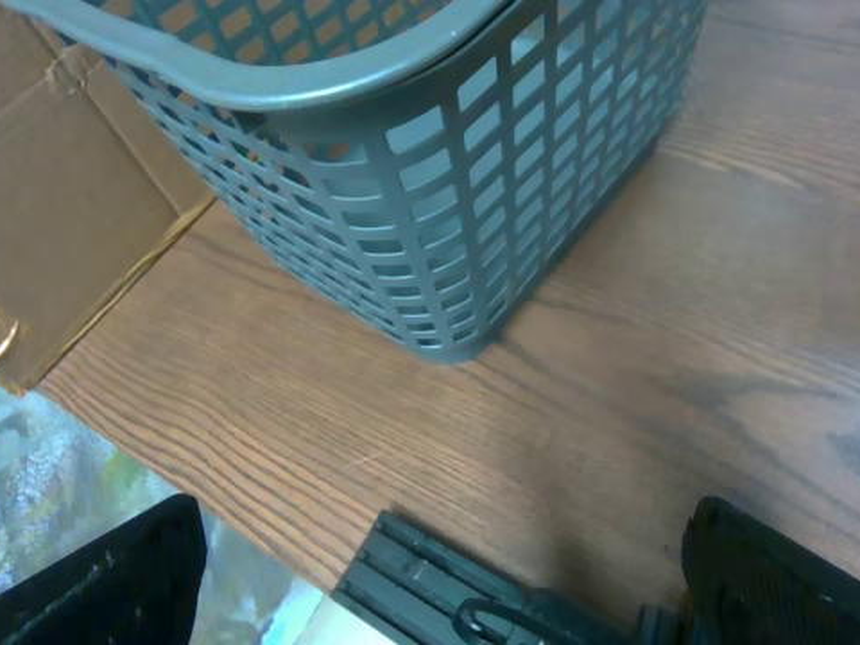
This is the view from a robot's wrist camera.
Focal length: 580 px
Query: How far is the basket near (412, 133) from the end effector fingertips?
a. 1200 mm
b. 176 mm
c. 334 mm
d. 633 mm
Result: b. 176 mm
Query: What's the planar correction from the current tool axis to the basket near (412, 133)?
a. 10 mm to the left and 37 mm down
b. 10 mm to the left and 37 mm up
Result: b. 10 mm to the left and 37 mm up
